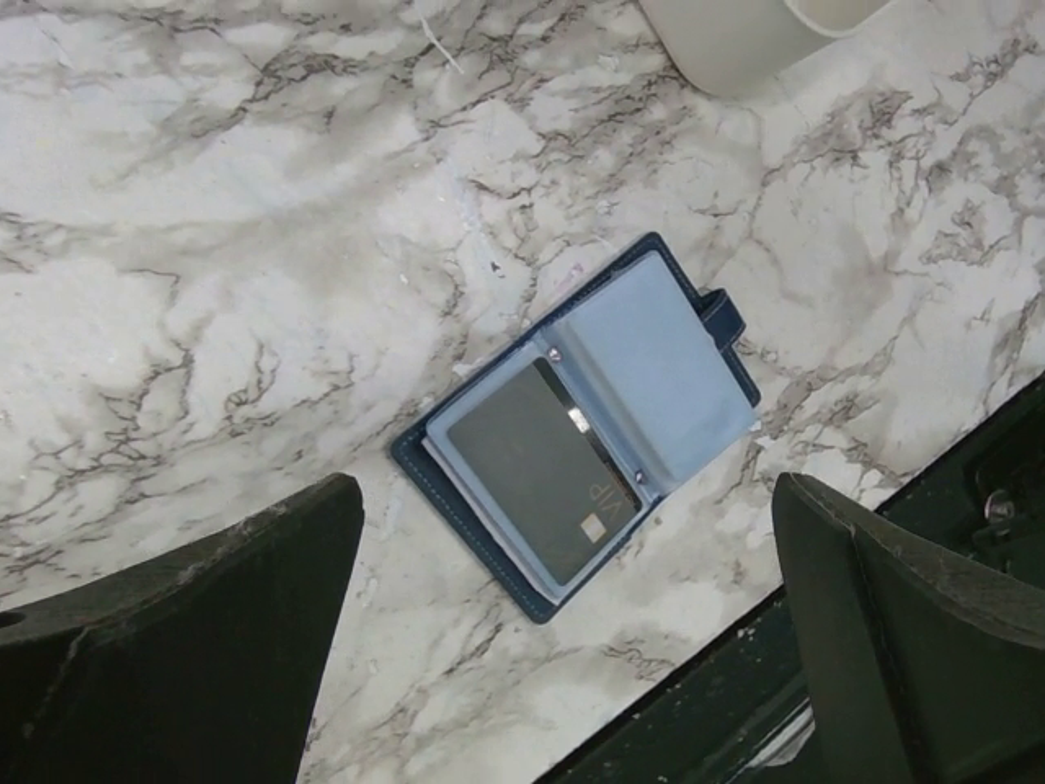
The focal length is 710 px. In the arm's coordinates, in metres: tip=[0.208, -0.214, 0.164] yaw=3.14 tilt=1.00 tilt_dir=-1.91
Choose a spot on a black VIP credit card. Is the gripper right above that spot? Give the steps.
Black VIP credit card: pixel (533, 449)
Spot straight below the gripper: (411, 464)
Error right in the image: about 0.049 m
Error up in the image: about 0.005 m
Image right, in the arm's axes = (cos(yaw), sin(yaw)) = (cos(3.14), sin(3.14)) = (-1.000, 0.002)
Image up, in the arm's axes = (-sin(yaw), cos(yaw)) = (-0.002, -1.000)
Move = error right * image right + error up * image up = 0.049 * (-1.000, 0.002) + 0.005 * (-0.002, -1.000) = (-0.049, -0.005) m
Target = tip + move = (0.208, -0.214) + (-0.049, -0.005) = (0.159, -0.219) m
Distance to move = sqrt((-0.049)^2 + (-0.005)^2) = 0.049 m
Lined up (within 0.02 m)? 0.049 >= 0.02, so no
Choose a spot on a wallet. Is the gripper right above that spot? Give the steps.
Wallet: pixel (580, 425)
Spot straight below the gripper: (411, 464)
Error right in the image: about 0.072 m
Error up in the image: about 0.015 m
Image right, in the arm's axes = (cos(yaw), sin(yaw)) = (cos(3.14), sin(3.14)) = (-1.000, 0.002)
Image up, in the arm's axes = (-sin(yaw), cos(yaw)) = (-0.002, -1.000)
Move = error right * image right + error up * image up = 0.072 * (-1.000, 0.002) + 0.015 * (-0.002, -1.000) = (-0.072, -0.015) m
Target = tip + move = (0.208, -0.214) + (-0.072, -0.015) = (0.136, -0.229) m
Distance to move = sqrt((-0.072)^2 + (-0.015)^2) = 0.074 m
Lined up (within 0.02 m)? 0.074 >= 0.02, so no
